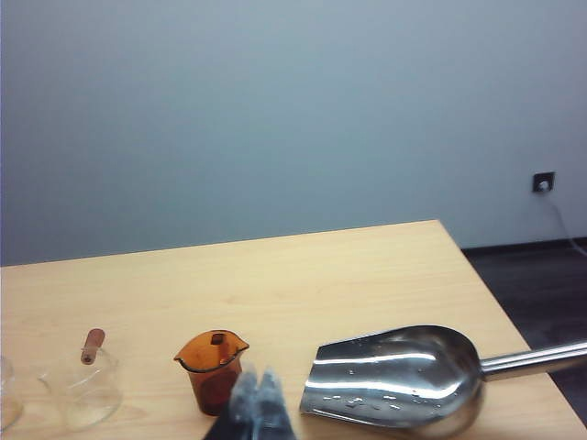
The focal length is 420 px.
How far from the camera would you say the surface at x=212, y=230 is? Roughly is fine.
190 centimetres
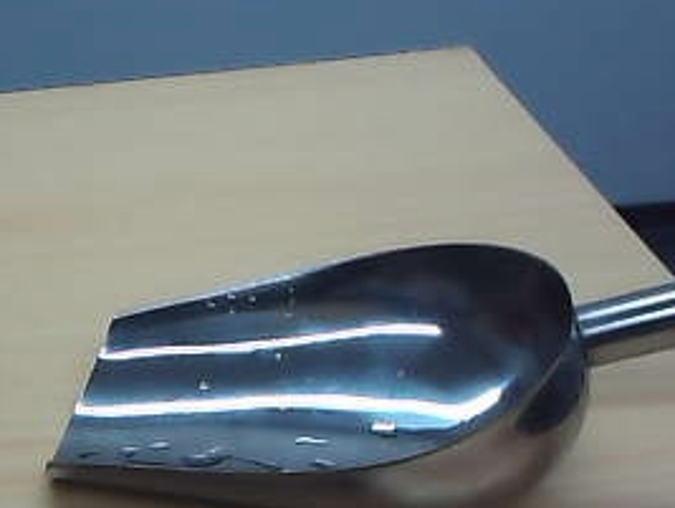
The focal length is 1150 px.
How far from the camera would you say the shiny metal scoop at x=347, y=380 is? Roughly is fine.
38 centimetres
